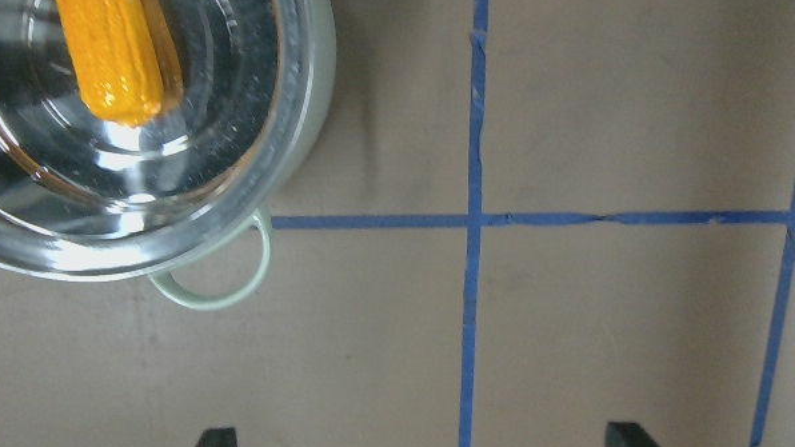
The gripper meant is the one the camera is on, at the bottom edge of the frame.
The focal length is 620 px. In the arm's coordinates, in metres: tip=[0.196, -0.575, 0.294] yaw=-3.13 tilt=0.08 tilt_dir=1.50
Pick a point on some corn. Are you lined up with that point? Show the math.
Corn: at (123, 64)
Going straight down, the gripper lands at: (391, 227)
Offset right in the picture ≈ -0.150 m
Offset up in the picture ≈ 0.113 m
Picture right, in the arm's axes = (cos(yaw), sin(yaw)) = (cos(-3.13), sin(-3.13)) = (-1.000, -0.012)
Picture up, in the arm's axes = (-sin(yaw), cos(yaw)) = (0.012, -1.000)
Move = offset right × picture right + offset up × picture up = -0.150 × (-1.000, -0.012) + 0.113 × (0.012, -1.000) = (0.151, -0.111) m
Goal = tip + move = (0.196, -0.575) + (0.151, -0.111) = (0.347, -0.686) m
Length of the move = √(0.151² + (-0.111)²) = 0.187 m
Lined up (within 0.02 m)? 0.187 ≥ 0.02, so no
